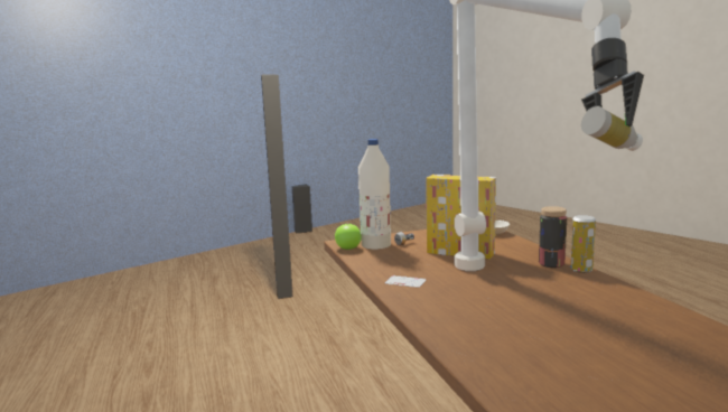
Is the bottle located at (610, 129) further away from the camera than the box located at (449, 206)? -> No
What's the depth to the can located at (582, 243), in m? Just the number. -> 1.34
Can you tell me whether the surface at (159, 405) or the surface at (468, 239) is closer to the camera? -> surface at (468, 239)
